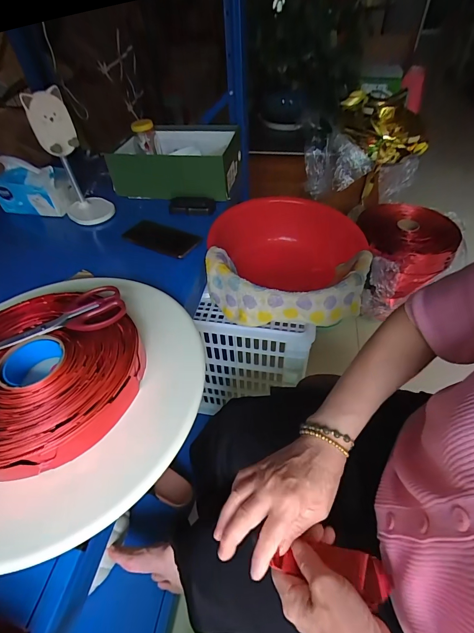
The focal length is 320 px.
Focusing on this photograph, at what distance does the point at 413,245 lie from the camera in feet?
3.64

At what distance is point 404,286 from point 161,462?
112.0cm

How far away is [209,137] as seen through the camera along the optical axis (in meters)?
0.87

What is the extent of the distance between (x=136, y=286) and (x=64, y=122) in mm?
427

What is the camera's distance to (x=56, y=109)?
2.149 feet

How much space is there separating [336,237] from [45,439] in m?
0.70

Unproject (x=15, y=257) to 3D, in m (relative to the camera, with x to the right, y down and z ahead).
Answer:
(-0.592, -0.158, 0.857)

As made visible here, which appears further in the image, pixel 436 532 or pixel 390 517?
pixel 390 517

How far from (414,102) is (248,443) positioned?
2.69m

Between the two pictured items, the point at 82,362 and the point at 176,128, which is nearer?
the point at 82,362

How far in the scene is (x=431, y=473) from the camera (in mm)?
245

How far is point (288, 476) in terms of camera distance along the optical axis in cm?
31.2

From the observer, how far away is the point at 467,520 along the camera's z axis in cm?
20.0

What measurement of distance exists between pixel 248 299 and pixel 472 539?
441mm

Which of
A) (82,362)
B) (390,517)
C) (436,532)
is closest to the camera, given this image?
(436,532)

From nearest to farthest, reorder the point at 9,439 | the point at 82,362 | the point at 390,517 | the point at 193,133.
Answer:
the point at 390,517
the point at 9,439
the point at 82,362
the point at 193,133

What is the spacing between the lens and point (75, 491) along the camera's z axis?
335 millimetres

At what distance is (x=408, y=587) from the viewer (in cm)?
27.5

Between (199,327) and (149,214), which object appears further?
(149,214)

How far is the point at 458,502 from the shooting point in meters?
0.21

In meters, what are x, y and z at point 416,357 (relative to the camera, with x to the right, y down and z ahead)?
(0.206, 0.047, 0.367)

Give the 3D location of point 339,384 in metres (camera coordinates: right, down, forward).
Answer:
(0.120, 0.079, 0.373)

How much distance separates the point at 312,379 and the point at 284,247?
344 mm
